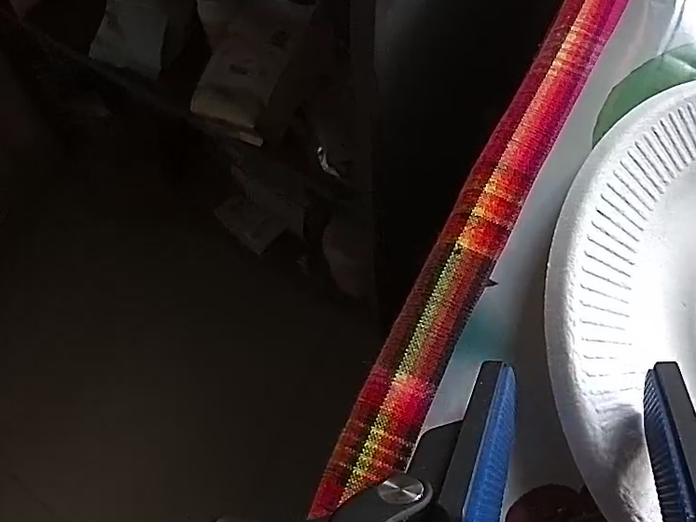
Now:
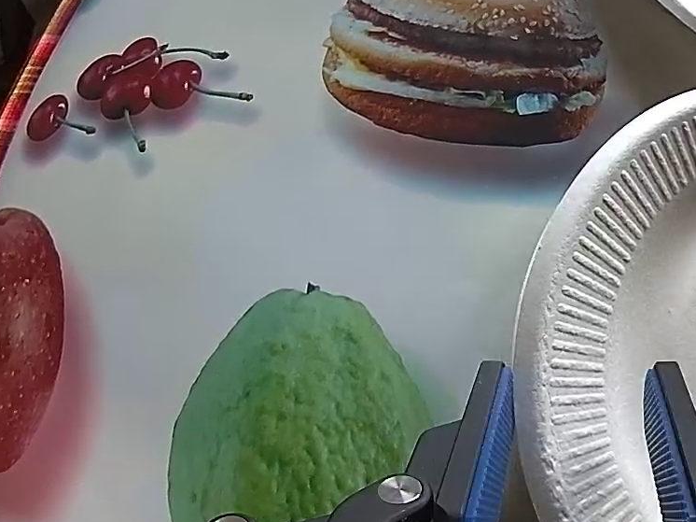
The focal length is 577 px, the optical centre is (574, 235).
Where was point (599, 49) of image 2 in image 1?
out of view
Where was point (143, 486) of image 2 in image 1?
out of view
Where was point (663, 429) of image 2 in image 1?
on the gripper
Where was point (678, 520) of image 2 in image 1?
on the gripper
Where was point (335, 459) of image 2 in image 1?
out of view
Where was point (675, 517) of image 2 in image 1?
on the gripper
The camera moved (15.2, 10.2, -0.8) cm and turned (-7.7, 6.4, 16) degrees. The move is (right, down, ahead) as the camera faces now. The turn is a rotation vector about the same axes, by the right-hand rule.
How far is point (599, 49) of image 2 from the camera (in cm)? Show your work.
In image 1: out of view, so can't triangulate
Estimated depth: about 19.6 cm
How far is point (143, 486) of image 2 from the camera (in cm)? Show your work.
In image 1: out of view, so can't triangulate
Estimated depth: about 10.5 cm
